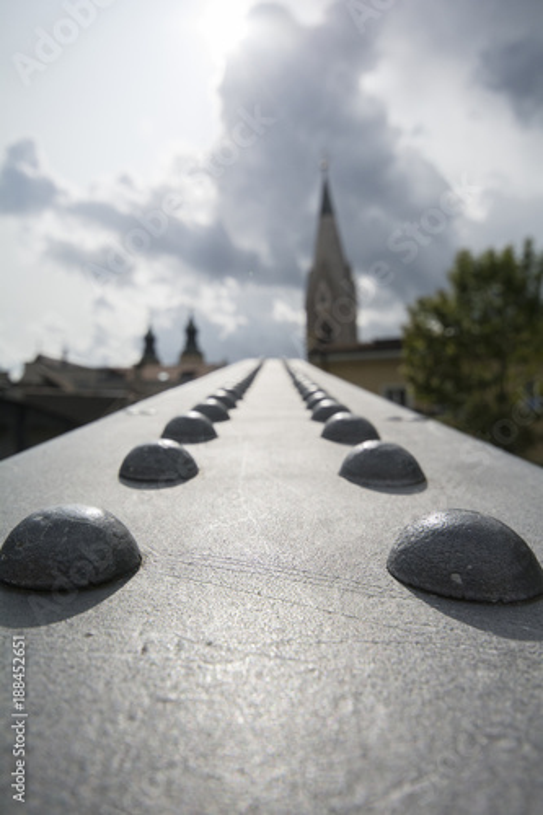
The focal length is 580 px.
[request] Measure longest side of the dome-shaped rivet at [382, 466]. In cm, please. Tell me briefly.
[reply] The longest side of the dome-shaped rivet at [382, 466] is approximately 3.3 cm.
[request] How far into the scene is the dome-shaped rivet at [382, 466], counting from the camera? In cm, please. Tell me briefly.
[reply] From where the picture was taken, the dome-shaped rivet at [382, 466] is about 24.0 cm away.
